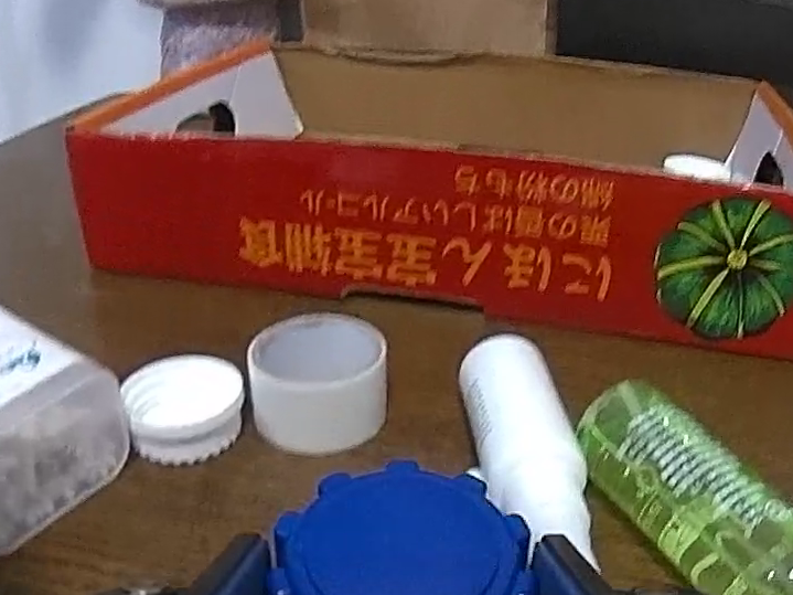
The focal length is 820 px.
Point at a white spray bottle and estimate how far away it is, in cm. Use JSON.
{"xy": [522, 433], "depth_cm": 22.4}
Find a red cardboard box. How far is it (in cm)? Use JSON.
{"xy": [457, 247], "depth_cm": 32.0}
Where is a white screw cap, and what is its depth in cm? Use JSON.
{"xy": [185, 406], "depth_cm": 25.2}
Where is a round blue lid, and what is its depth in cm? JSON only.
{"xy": [400, 582], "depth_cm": 13.6}
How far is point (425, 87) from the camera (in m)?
0.518
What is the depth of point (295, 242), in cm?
33.8
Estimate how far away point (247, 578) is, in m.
0.125
